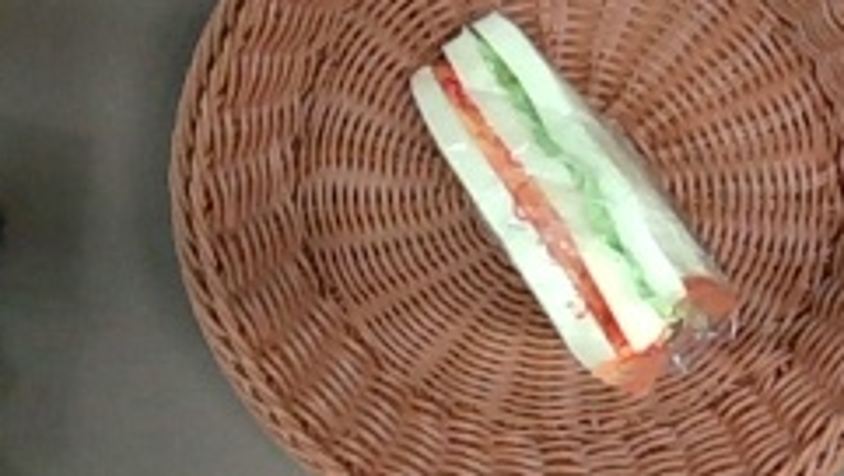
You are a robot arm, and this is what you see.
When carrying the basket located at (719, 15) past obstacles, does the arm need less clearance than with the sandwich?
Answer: no
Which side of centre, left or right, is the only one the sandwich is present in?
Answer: right
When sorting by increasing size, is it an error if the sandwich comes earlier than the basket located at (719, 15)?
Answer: no
